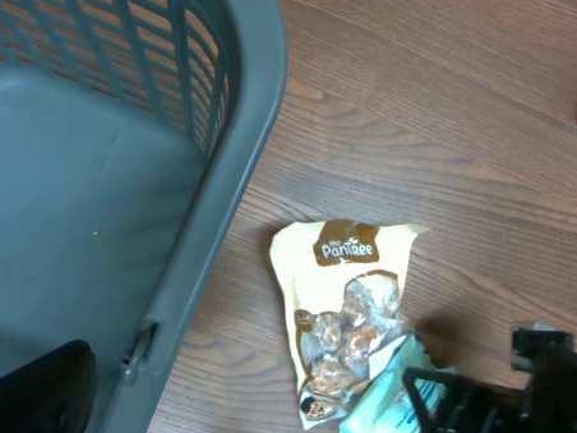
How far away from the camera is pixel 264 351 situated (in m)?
0.427

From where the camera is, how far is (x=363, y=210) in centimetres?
44.9

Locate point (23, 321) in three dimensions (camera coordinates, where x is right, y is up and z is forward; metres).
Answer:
(-0.239, -0.095, 0.384)

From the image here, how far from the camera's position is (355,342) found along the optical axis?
1.359 ft

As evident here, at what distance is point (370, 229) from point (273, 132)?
145 millimetres

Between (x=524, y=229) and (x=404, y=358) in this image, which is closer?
(x=404, y=358)

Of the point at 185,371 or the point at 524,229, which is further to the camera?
the point at 524,229

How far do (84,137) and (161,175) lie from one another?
78 mm

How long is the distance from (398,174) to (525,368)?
226mm

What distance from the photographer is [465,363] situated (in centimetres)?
45.1

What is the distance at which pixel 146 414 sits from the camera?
0.152m

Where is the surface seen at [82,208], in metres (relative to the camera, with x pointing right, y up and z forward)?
(-0.192, 0.007, 0.395)

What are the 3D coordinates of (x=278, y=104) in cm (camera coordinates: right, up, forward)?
(-0.3, 4.4, 16.3)

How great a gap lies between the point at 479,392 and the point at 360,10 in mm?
405

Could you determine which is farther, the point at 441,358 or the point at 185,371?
the point at 441,358

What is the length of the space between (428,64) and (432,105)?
0.157ft

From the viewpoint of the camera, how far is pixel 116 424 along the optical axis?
150 millimetres

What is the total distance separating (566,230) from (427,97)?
0.757ft

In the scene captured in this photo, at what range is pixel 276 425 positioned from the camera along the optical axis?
0.424m

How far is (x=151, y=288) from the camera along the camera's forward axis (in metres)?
0.399

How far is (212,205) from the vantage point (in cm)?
15.5
